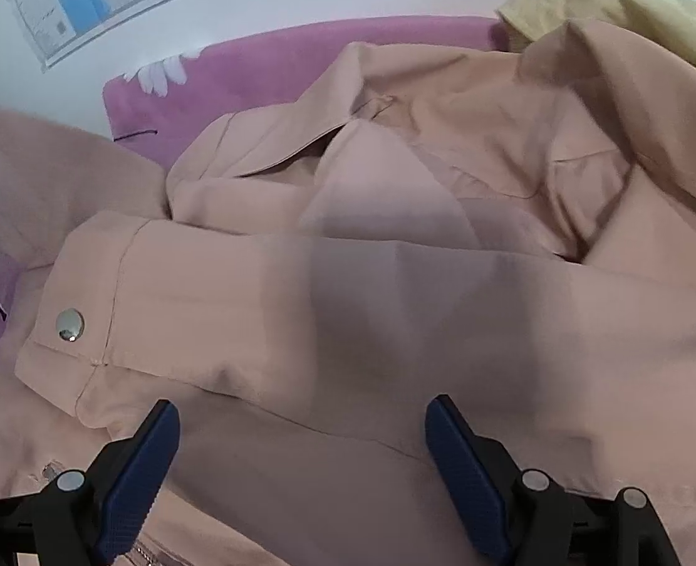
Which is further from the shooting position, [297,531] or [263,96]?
[263,96]

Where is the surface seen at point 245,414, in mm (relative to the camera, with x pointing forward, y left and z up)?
(125, 35, -46)

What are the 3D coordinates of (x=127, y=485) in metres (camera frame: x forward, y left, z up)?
(0.064, 0.046, -0.043)

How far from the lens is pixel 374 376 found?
0.122 m

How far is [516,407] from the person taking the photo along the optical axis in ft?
0.349

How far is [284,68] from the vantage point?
0.362 metres

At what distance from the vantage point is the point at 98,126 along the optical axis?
0.557m

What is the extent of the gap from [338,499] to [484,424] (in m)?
0.050

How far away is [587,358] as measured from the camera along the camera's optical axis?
0.340 ft

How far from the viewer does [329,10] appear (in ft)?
1.026

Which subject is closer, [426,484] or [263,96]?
[426,484]

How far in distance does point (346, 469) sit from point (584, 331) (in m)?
0.088

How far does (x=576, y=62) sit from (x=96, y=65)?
2.100 ft

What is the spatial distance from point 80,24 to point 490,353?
664 mm

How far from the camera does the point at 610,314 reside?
0.356 feet

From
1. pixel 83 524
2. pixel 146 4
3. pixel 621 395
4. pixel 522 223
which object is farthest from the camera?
pixel 146 4

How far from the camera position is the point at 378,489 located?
10.2 centimetres

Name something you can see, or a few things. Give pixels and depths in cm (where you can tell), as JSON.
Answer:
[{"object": "bed", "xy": [249, 53], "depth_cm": 36.3}, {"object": "pink jacket", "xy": [393, 279]}]
